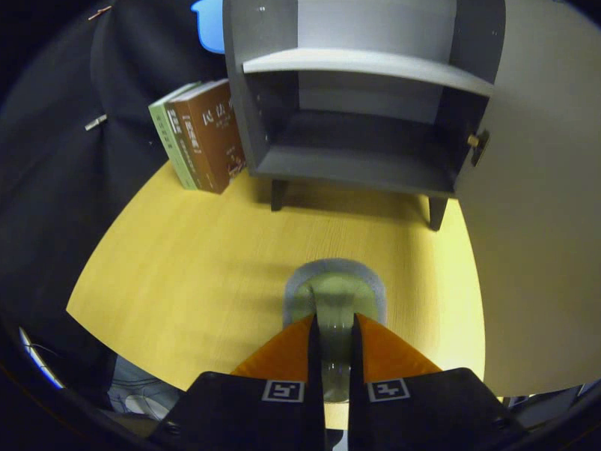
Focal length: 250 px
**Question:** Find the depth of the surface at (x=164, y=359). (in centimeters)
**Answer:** 29.3cm

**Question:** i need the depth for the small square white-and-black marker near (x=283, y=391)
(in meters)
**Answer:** 0.065m

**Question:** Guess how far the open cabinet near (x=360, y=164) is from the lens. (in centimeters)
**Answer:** 38.2cm

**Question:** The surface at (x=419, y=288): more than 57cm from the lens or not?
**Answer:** no

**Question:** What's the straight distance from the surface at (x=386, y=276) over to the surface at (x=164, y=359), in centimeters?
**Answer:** 40.1cm

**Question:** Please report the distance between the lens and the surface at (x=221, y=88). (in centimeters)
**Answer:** 39.5cm

